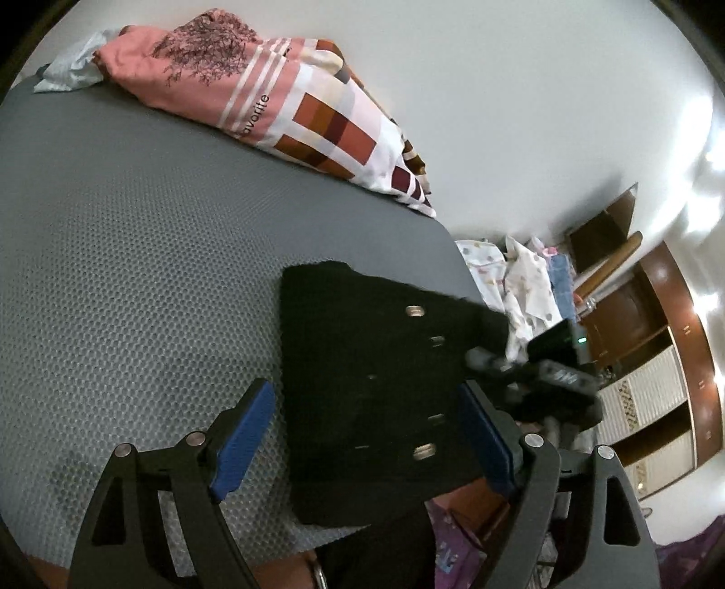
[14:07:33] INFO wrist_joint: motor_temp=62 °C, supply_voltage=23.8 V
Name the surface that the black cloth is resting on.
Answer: A grey textured mattress
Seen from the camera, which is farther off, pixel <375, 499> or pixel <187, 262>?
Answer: Pixel <187, 262>
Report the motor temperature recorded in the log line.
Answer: The motor temperature recorded is 62 °C.
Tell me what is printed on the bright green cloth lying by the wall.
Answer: The cloth by the wall isn't bright green; it is pink and white with brown checks, and has a tree-like print and some lettering.
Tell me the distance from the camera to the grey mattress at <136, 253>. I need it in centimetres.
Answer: 17 centimeters
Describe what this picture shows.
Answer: A wide-angle view from a gripper shows a dark folded cloth on a grey textured mattress, with patterned fabric along the wall and a cluttered room off to the right.
